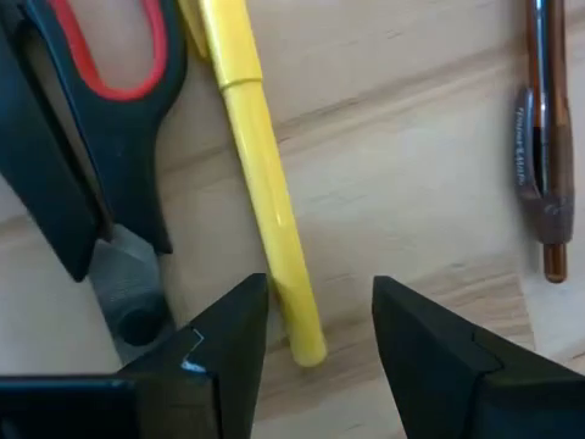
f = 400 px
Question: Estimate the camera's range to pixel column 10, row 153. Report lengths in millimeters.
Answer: 81

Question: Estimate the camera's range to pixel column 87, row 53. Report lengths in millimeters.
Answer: 86

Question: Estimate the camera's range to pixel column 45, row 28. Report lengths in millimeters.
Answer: 81

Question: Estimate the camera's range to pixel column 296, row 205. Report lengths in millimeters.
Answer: 105

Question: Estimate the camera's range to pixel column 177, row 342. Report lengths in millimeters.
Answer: 66

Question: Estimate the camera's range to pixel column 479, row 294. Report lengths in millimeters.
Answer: 119

